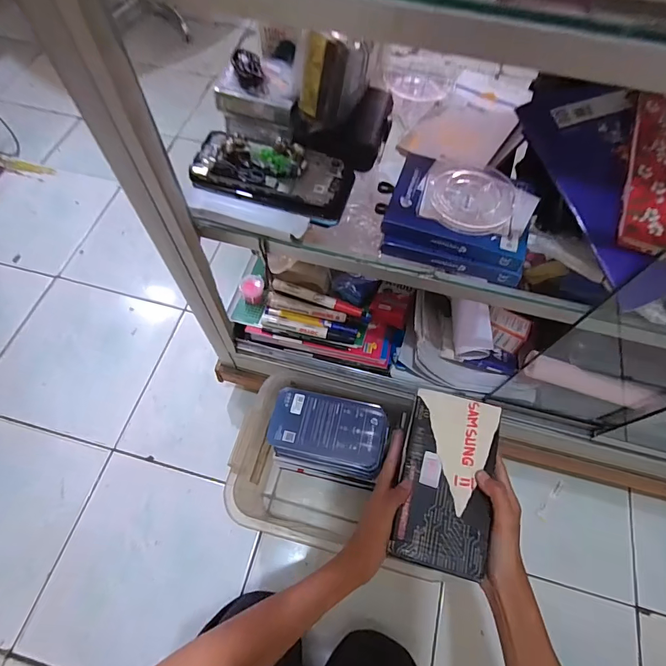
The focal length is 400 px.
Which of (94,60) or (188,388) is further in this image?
(188,388)

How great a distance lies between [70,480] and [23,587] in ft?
0.52

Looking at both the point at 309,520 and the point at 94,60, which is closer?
the point at 94,60

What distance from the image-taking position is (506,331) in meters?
0.57

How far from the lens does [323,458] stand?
1.928ft

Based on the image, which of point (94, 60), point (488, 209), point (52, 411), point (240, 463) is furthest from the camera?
point (52, 411)

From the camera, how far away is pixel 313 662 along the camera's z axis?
0.57 metres

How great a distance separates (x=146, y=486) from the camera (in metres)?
0.68

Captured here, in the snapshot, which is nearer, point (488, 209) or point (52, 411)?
point (488, 209)

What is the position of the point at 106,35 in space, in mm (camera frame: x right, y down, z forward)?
(-140, -183, 247)

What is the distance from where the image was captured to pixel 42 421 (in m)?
0.73

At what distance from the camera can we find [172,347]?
2.662 ft

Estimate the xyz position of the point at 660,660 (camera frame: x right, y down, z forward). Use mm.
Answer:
(488, 488, 599)

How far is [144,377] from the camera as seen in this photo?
77.9 centimetres

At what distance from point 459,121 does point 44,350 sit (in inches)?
33.11

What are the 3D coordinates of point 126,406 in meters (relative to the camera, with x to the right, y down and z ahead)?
(-0.385, 0.136, 0.749)

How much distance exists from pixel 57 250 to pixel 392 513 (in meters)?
0.92

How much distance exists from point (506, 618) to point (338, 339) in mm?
369

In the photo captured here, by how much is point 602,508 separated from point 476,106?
67.9 cm

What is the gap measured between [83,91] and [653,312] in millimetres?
485

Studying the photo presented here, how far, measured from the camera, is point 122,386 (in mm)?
767

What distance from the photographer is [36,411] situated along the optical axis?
73.9 centimetres

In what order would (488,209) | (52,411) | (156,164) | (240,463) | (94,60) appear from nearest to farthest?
(94,60) → (156,164) → (488,209) → (240,463) → (52,411)
